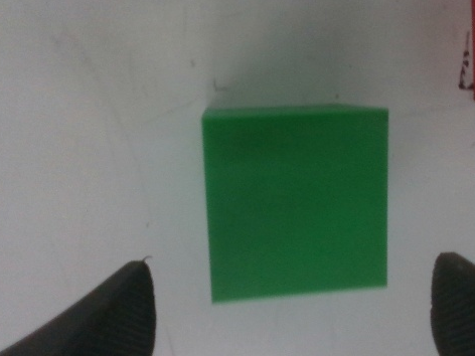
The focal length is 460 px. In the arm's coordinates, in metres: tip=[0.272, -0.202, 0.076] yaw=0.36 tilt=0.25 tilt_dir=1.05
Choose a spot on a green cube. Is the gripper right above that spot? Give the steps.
Green cube: pixel (297, 200)
Going straight down, the gripper lands at: (279, 268)
Offset right in the image ≈ 0.006 m
Offset up in the image ≈ 0.020 m
Image right, in the arm's axes = (cos(yaw), sin(yaw)) = (cos(0.36), sin(0.36)) = (0.936, 0.352)
Image up, in the arm's axes = (-sin(yaw), cos(yaw)) = (-0.352, 0.936)
Move = offset right × image right + offset up × image up = 0.006 × (0.936, 0.352) + 0.020 × (-0.352, 0.936) = (-0.001, 0.021) m
Goal = tip + move = (0.272, -0.202) + (-0.001, 0.021) = (0.271, -0.181) m
Length of the move = √((-0.001)² + 0.021²) = 0.021 m
Lined up (within 0.02 m)? 0.021 ≥ 0.02, so no
